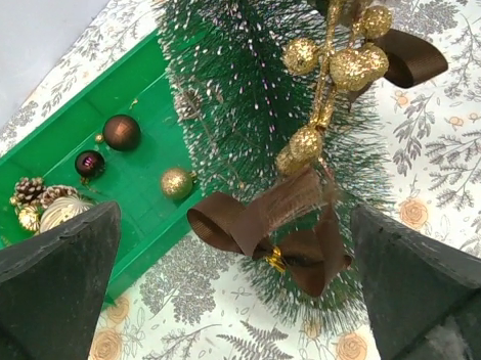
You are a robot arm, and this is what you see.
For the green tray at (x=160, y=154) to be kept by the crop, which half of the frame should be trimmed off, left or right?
Right.
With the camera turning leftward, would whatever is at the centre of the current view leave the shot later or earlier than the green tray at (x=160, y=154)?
Earlier.
